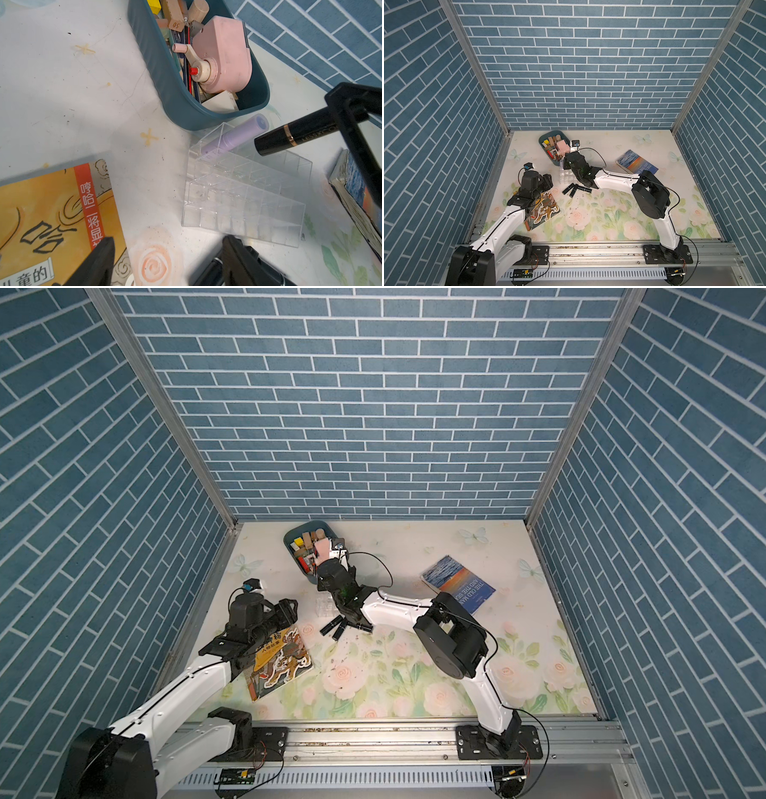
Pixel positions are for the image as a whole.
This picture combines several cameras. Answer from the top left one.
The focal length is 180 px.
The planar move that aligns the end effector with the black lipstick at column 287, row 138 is 8.5 centimeters right and 2.9 centimeters up.
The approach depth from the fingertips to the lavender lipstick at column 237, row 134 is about 9.2 centimeters.
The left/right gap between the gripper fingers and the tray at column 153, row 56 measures 1.8 centimeters left.
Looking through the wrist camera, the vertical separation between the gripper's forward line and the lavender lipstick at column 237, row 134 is 1.2 centimeters up.
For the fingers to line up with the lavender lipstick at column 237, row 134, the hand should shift 6.6 centimeters right.
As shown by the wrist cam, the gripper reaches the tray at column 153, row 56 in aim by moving up.
